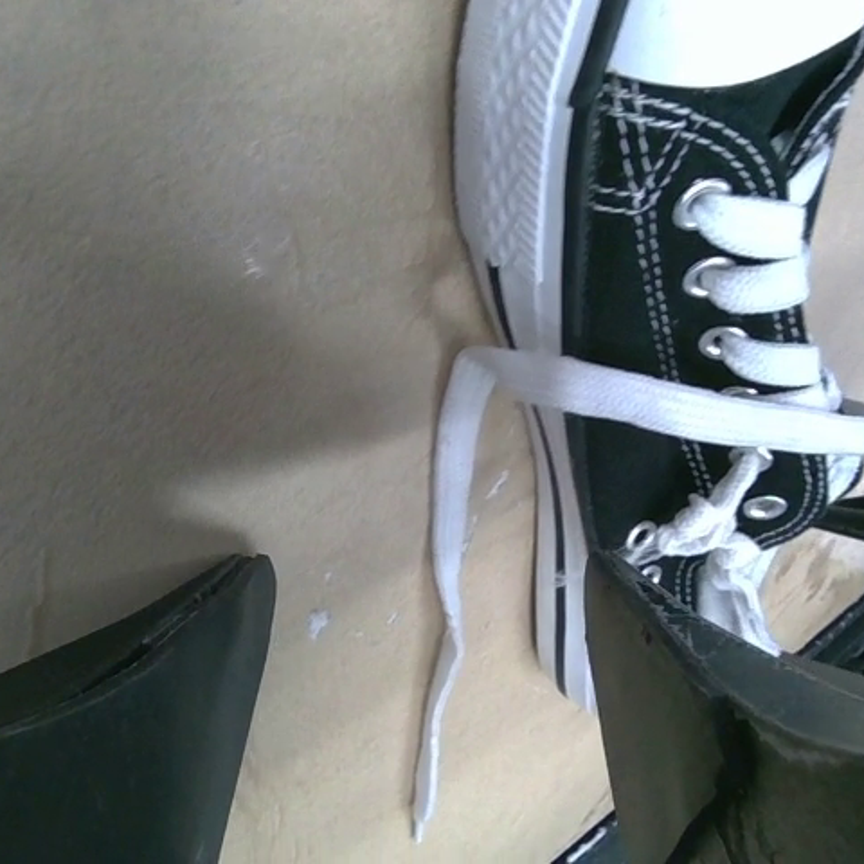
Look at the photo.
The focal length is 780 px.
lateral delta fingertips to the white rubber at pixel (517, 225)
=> 17mm to the right
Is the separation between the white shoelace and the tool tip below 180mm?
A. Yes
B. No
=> A
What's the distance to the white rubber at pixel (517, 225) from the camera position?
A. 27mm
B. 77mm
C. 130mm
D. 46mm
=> C
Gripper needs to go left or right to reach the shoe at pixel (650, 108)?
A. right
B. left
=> A
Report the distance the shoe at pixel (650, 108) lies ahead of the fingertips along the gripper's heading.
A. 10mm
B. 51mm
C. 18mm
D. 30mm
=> D
